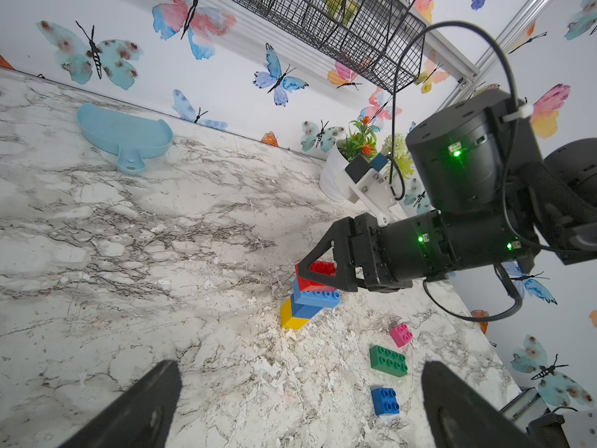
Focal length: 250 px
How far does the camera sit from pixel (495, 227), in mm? around 168 mm
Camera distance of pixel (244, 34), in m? around 0.557 m
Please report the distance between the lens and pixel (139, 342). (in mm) around 292 mm
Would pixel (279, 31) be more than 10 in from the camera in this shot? yes
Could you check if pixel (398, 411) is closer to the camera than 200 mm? no
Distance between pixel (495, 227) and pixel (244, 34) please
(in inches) around 23.9 in
